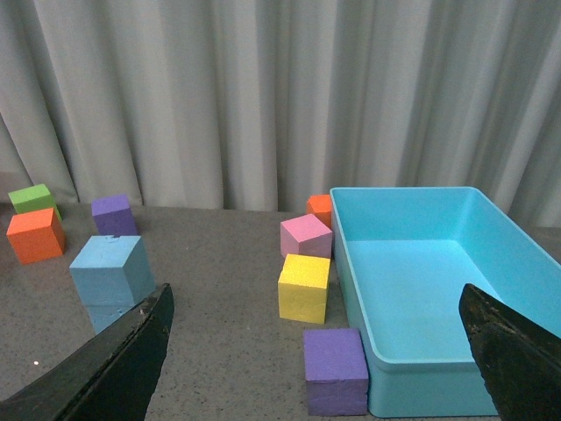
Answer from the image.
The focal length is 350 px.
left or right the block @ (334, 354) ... right
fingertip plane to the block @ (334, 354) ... 15.2 cm
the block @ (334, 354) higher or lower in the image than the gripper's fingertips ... lower
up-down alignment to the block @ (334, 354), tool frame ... down 22.1 cm
